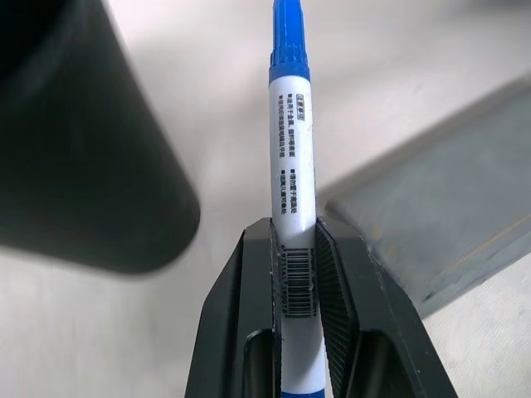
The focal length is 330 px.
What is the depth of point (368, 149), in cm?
18.7
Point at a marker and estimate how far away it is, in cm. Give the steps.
Pixel: (290, 90)
Edges: (272, 200), (314, 198)
Apparent span = √((314 - 272)² + (200 - 198)²) = 42 px
Physical span ≈ 1.3 cm
Distance = focal length · physical span / apparent span = 330 · 1.3 / 42 = 10.2 cm
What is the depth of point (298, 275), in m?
0.090
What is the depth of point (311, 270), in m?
0.091
